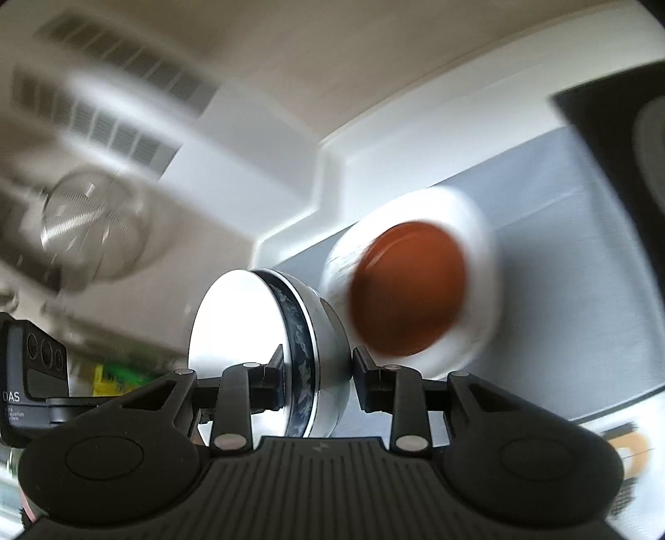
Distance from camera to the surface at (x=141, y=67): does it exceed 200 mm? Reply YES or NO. YES.
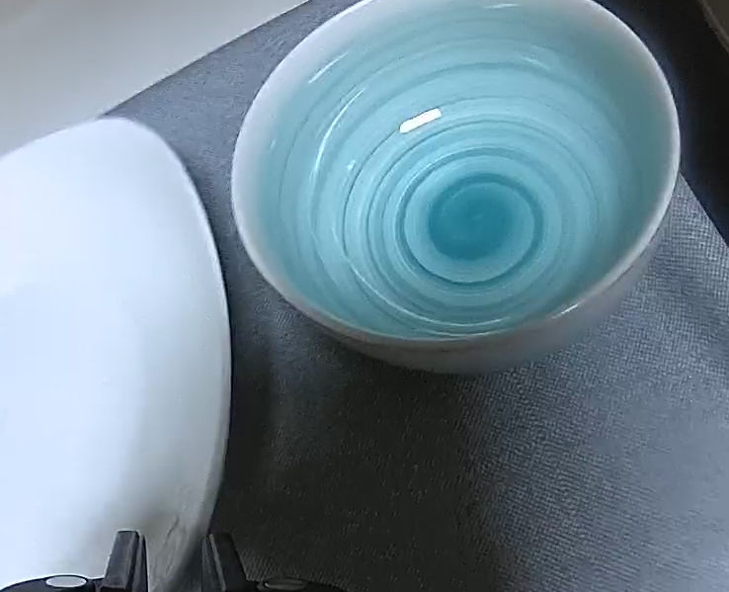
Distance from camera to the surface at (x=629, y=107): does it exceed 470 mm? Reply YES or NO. NO.
